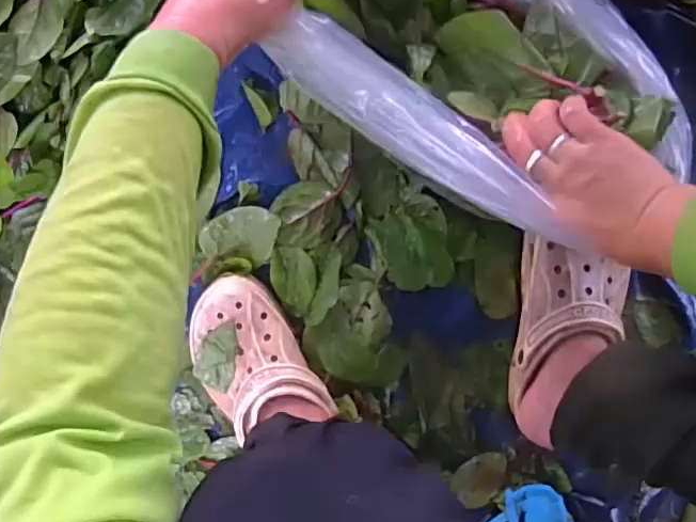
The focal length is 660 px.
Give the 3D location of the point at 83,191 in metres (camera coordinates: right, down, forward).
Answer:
(-0.119, -0.034, 0.278)

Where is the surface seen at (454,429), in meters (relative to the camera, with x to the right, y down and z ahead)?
(0.114, 0.178, 0.676)

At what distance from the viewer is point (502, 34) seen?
469 mm

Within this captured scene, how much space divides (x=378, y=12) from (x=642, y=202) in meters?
0.26

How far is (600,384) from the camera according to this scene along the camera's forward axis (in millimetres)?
535

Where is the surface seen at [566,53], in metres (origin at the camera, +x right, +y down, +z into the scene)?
(0.170, -0.168, 0.481)

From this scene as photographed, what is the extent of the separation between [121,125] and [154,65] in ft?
0.12

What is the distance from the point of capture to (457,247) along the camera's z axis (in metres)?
0.65

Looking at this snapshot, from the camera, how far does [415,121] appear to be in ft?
1.37

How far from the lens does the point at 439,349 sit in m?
0.66

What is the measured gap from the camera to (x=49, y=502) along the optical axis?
220 millimetres

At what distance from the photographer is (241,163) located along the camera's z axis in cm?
64.3

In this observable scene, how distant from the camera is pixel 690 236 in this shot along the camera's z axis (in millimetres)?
365

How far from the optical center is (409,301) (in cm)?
65.1

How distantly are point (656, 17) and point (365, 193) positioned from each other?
363 mm
